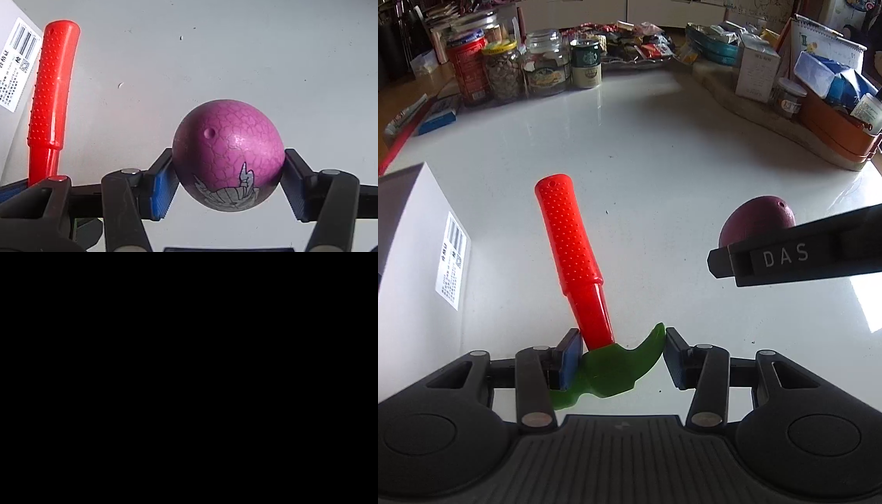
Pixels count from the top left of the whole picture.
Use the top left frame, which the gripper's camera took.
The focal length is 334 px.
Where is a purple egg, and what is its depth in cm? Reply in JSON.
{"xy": [227, 154], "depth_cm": 10.4}
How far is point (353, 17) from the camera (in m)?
0.275
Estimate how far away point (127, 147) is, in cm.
26.1
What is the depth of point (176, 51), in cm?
29.4
